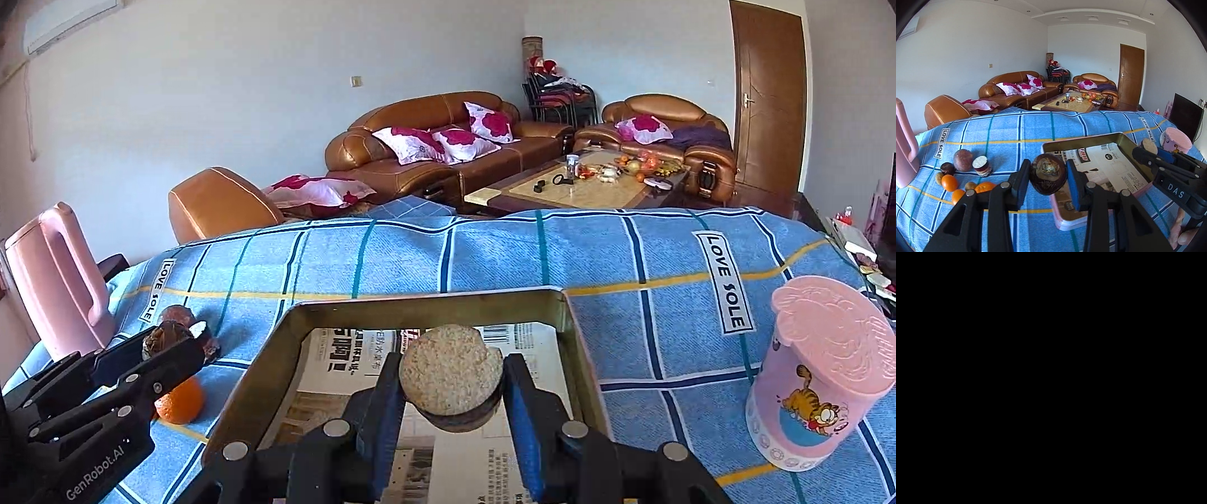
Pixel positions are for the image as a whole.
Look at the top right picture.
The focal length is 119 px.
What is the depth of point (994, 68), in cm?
220.6
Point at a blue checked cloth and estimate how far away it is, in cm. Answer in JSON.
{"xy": [1032, 126], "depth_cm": 28.3}
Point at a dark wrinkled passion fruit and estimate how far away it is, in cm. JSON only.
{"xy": [1049, 173], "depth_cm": 10.1}
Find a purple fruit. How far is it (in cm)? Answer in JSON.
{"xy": [963, 160], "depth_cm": 18.8}
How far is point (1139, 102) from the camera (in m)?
3.197
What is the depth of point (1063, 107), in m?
1.457
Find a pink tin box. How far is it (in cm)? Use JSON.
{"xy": [1126, 148], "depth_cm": 24.1}
